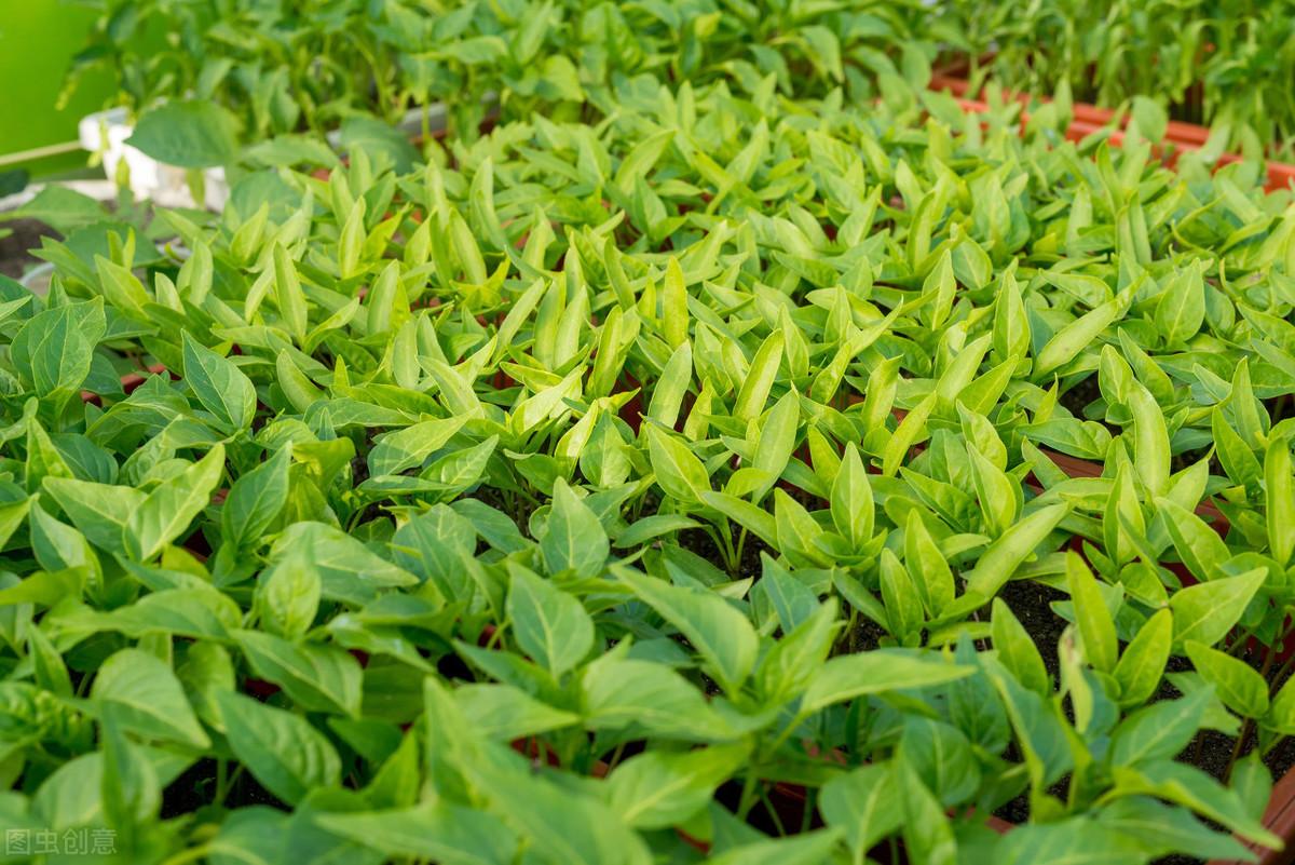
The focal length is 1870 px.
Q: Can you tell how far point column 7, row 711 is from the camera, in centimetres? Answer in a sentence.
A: Point column 7, row 711 is at a depth of 56.1 cm.
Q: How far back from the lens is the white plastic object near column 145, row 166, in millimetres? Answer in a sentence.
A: The distance between the lens and the white plastic object near column 145, row 166 is 1283 mm.
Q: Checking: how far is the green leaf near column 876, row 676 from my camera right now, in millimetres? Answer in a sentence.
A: From the viewpoint of this photo, the green leaf near column 876, row 676 is 555 mm away.
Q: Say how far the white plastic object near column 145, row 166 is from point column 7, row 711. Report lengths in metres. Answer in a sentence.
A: Measured point to point, the white plastic object near column 145, row 166 and point column 7, row 711 are 0.784 m apart.
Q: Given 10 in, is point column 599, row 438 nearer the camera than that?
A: No.
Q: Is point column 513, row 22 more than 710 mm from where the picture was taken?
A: Yes.
